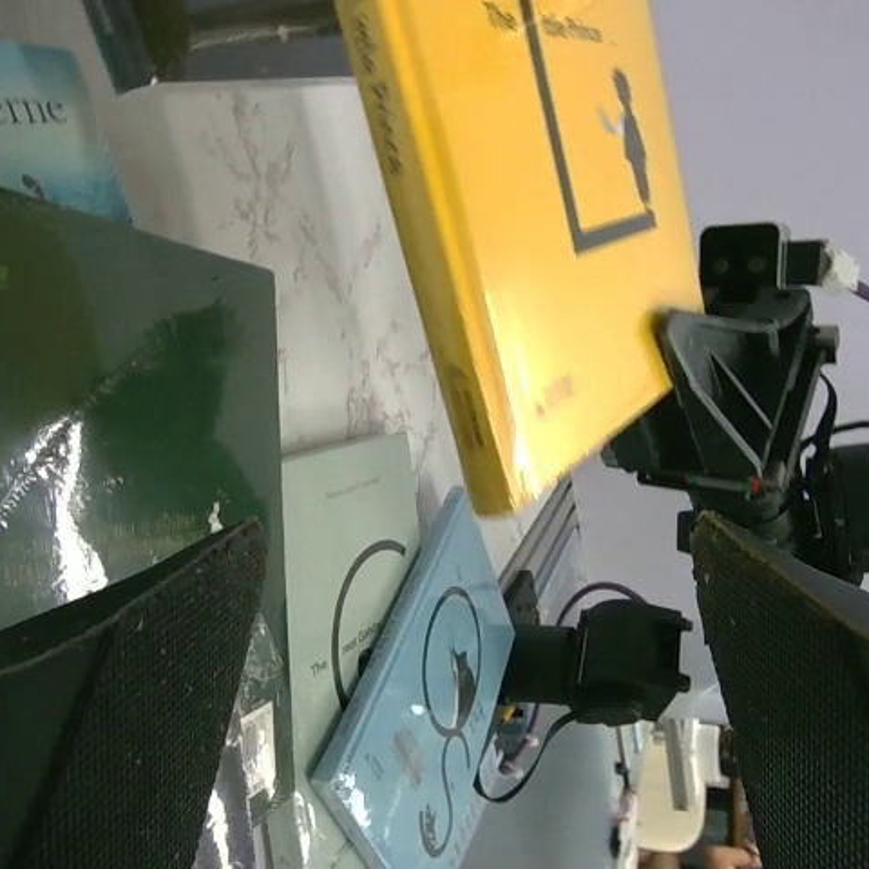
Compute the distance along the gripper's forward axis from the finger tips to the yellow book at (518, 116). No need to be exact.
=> 91 mm
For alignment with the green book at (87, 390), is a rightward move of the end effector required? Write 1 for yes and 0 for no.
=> 0
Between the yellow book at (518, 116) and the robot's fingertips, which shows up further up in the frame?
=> The yellow book at (518, 116)
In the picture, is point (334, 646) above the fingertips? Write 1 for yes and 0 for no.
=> 0
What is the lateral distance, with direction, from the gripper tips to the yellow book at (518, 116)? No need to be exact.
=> Right: 11 mm
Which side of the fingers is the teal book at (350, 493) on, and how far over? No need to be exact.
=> Left: 68 mm
